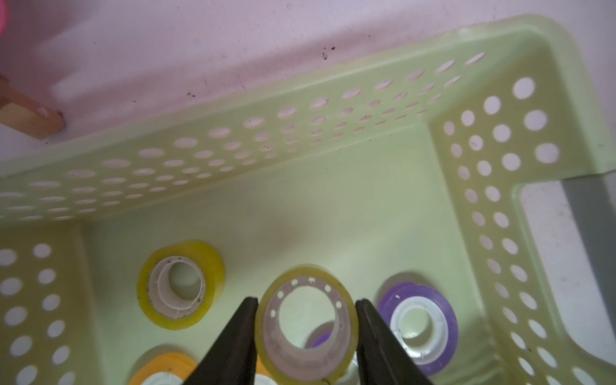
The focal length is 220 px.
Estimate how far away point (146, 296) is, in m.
0.133
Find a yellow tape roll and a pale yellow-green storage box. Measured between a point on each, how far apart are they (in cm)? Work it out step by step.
Yellow tape roll: at (172, 312), depth ≈ 13.6 cm
Pale yellow-green storage box: at (362, 167), depth ≈ 16.1 cm
Offset in the image plane ≈ 15.5 cm
Depth offset = 16.1 − 13.6 = 2.5 cm
Total distance = √(offset in the image plane² + depth offset²) = √(15.5² + 2.5²) = 15.7 cm
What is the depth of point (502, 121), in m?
0.112
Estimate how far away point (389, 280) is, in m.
0.156
